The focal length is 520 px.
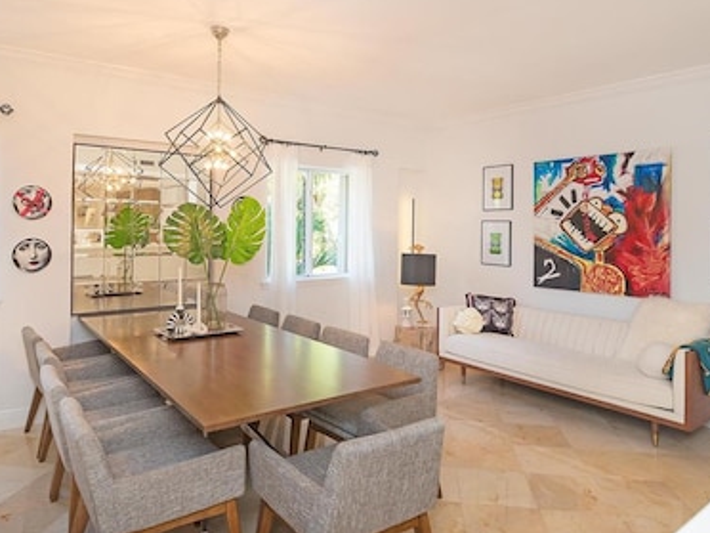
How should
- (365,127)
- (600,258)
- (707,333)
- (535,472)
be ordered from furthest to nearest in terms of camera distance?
(365,127), (600,258), (707,333), (535,472)

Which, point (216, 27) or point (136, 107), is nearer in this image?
point (216, 27)

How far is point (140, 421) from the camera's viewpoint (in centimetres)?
232

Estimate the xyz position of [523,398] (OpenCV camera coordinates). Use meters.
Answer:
(1.44, 1.12, 4.42)

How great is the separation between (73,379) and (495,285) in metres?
3.82

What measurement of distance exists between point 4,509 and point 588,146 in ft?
15.6

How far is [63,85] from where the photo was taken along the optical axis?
3.76 m

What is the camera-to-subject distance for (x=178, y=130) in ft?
14.0

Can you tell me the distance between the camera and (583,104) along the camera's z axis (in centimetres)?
449

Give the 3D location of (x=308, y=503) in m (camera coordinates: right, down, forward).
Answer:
(-0.15, 0.79, 1.73)

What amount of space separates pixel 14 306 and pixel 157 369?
1.97 metres

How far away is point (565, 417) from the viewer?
398cm

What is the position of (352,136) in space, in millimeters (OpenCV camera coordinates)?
(-27, -1328, 5268)

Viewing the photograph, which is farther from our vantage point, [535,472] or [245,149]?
[245,149]

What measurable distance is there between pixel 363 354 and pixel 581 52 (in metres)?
2.50

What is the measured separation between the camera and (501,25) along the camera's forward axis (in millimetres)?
3017

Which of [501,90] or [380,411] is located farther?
[501,90]

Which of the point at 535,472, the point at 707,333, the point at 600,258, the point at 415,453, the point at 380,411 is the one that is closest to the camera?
the point at 415,453

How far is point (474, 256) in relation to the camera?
546 centimetres

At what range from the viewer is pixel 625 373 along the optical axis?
360 cm

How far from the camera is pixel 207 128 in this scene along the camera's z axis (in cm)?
444

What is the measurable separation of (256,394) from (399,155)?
4092 mm

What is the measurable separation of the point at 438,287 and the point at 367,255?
108 cm
